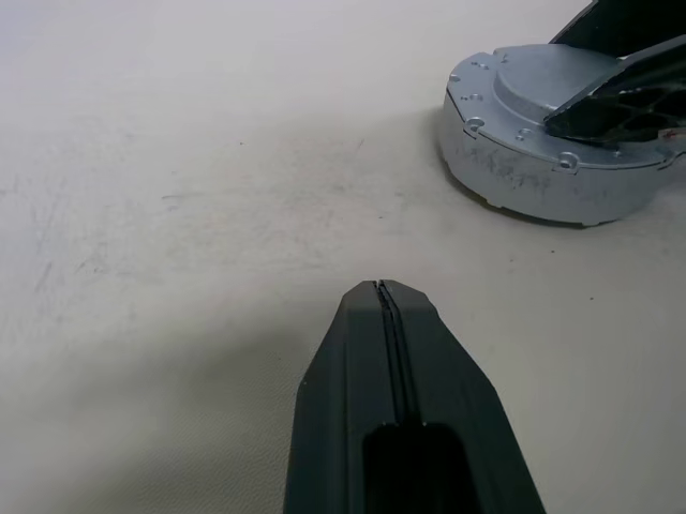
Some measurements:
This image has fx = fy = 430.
<question>please estimate depth for the shallow grey metal motor housing seen at [536, 181]</question>
<answer>0.144 meters.</answer>
<question>What's the camera's distance to pixel [176, 432]?</question>
<answer>0.106 meters.</answer>
<question>In this picture, how far from the camera is pixel [218, 215]?</question>
<answer>0.163 meters.</answer>
<question>what is distance of pixel [249, 383] to the camera</question>
<answer>0.115 meters.</answer>
<question>Give the depth of pixel [5, 310] relative to the camera.</question>
<answer>0.133 meters.</answer>
